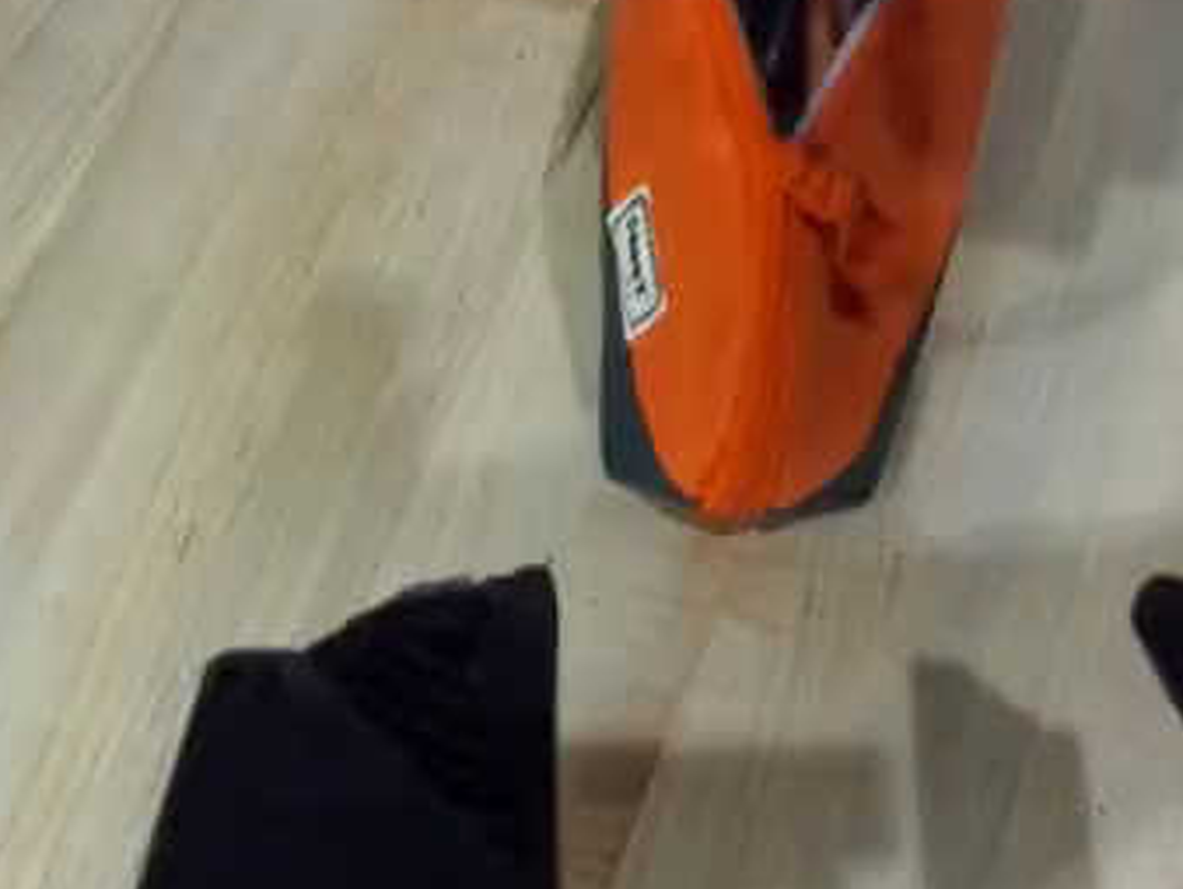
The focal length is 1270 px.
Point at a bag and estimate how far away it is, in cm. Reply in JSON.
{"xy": [785, 211], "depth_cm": 28.2}
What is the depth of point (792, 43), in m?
0.364
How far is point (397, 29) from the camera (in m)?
0.408
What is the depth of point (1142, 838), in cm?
33.4
